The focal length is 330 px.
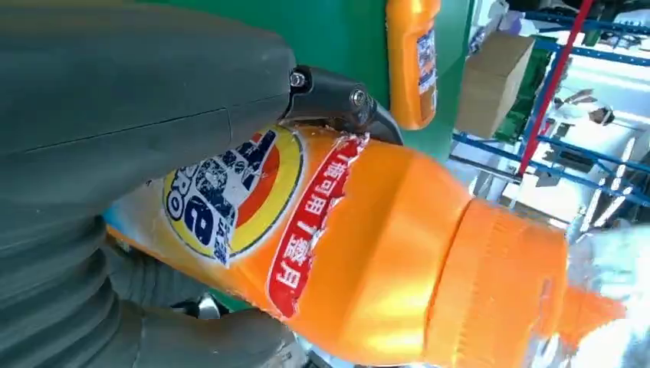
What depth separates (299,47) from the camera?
0.360 meters

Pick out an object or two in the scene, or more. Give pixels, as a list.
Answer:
- labelled bottle [384,254]
